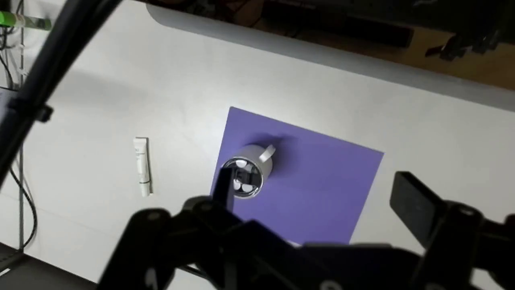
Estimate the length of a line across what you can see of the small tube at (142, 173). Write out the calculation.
Actual size ≈ 14.2 cm
Edge pixels: (140, 138), (144, 196)
Size in pixels = √((144 − 140)² + (196 − 138)²) = 58 px
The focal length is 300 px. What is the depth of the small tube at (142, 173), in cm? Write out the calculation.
Depth = focal length × actual size ÷ size in pixels = 300 × 14.2 ÷ 58 = 73.4 cm
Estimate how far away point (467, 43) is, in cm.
45.8
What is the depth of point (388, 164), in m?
0.582
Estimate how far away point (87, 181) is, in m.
0.769
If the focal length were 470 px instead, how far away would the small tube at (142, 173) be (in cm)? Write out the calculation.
Depth = focal length × actual size ÷ size in pixels = 470 × 14.2 ÷ 58 = 115.1 cm
